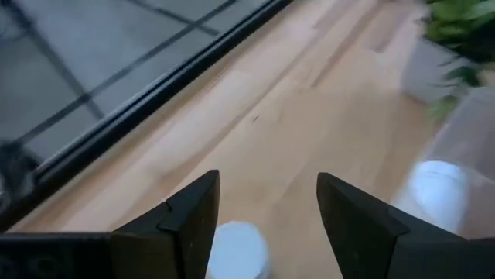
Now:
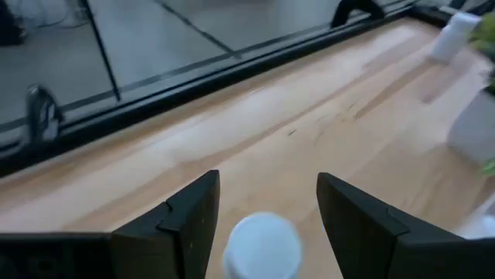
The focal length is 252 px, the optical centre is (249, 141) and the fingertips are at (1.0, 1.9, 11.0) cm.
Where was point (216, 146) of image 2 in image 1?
[189, 149]
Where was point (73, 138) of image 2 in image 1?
[51, 183]
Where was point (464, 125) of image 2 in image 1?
[413, 71]
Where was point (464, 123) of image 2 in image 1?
[412, 69]
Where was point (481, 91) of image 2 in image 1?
[421, 37]
